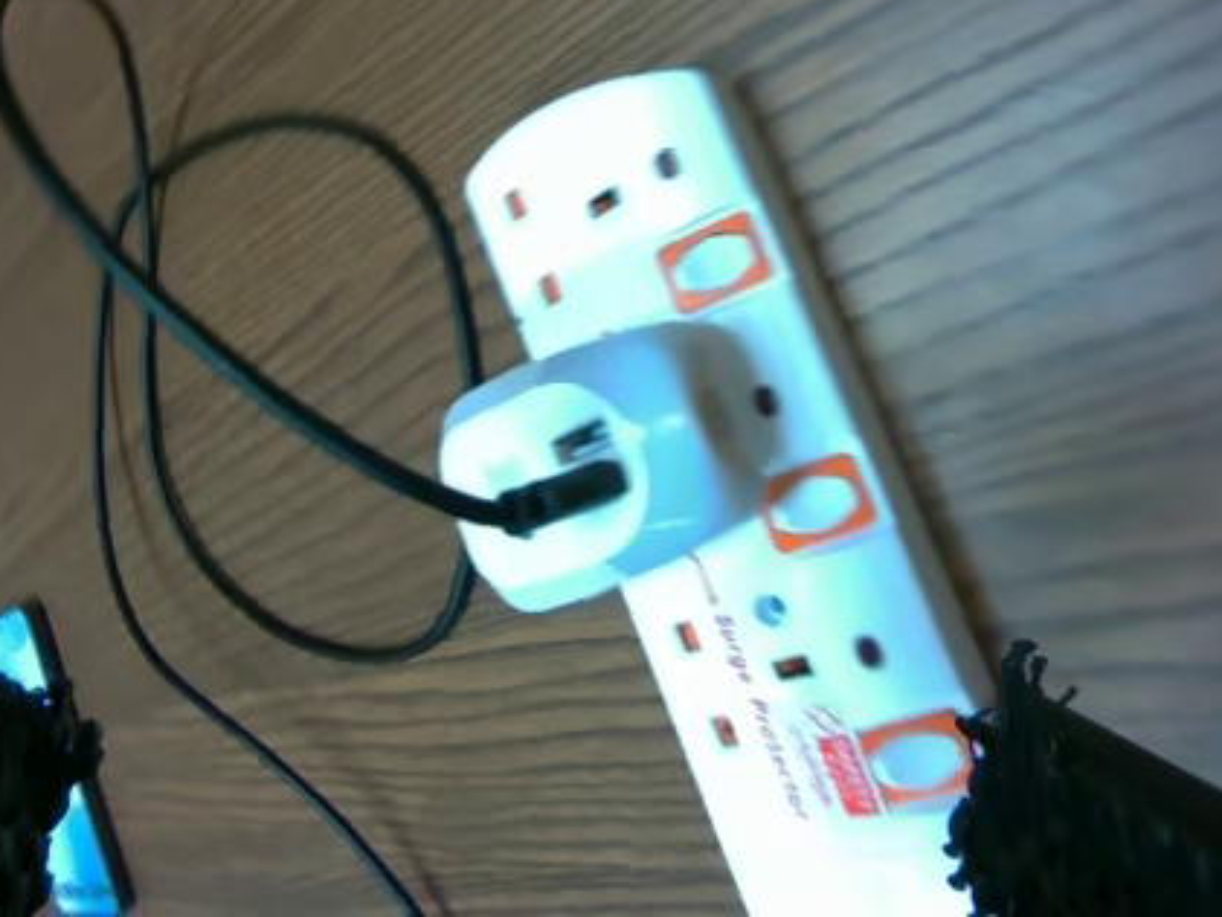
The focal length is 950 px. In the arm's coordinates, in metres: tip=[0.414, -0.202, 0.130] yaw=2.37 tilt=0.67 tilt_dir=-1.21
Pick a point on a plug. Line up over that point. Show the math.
Plug: pixel (631, 404)
Where the gripper would land: (871, 489)
Offset right in the picture ≈ -0.034 m
Offset up in the picture ≈ 0.020 m
Picture right, in the arm's axes = (cos(yaw), sin(yaw)) = (cos(2.37), sin(2.37)) = (-0.717, 0.697)
Picture up, in the arm's axes = (-sin(yaw), cos(yaw)) = (-0.697, -0.717)
Move = offset right × picture right + offset up × picture up = -0.034 × (-0.717, 0.697) + 0.020 × (-0.697, -0.717) = (0.010, -0.038) m
Target = tip + move = (0.414, -0.202) + (0.010, -0.038) = (0.424, -0.240) m
Length of the move = √(0.010² + (-0.038)²) = 0.039 m
Lined up before moving (within 0.02 m)? 0.039 ≥ 0.02, so no
